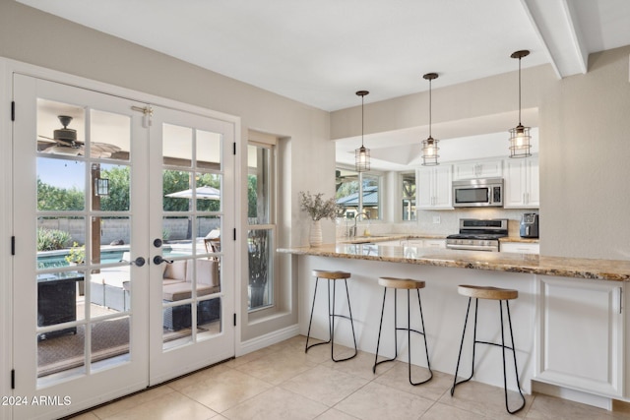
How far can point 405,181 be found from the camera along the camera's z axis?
7.29m

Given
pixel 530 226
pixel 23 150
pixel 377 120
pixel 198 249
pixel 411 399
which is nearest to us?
pixel 23 150

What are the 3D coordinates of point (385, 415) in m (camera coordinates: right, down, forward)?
(0.44, 1.29, 2.44)

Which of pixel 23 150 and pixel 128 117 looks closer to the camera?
pixel 23 150

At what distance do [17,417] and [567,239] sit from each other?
12.6ft

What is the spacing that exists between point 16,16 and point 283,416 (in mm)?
2837

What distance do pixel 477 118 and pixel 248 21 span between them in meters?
2.16

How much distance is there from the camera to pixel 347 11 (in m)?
2.28

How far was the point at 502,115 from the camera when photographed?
3.35m

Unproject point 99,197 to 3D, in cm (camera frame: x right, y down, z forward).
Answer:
(-143, -8, 257)

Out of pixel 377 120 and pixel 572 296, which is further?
pixel 377 120

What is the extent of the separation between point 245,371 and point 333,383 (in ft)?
2.41

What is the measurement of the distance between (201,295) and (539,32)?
2.98m

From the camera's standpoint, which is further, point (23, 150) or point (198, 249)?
point (198, 249)

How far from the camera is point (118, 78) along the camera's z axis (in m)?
2.66

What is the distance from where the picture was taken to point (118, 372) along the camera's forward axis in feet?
8.66

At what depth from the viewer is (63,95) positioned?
7.86 feet

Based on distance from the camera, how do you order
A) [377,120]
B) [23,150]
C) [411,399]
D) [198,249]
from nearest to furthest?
[23,150] → [411,399] → [198,249] → [377,120]

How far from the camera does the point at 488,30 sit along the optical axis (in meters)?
2.51

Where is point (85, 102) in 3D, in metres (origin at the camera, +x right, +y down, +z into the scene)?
(-1.48, -0.69, 2.49)

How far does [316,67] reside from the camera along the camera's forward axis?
10.4ft

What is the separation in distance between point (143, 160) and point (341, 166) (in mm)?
3939

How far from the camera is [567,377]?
2535mm
